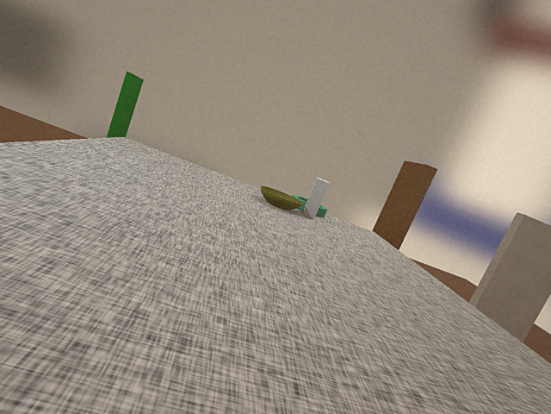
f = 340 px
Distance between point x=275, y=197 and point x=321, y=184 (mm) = 127
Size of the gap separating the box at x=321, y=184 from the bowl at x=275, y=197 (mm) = 10
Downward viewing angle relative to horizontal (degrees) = 9
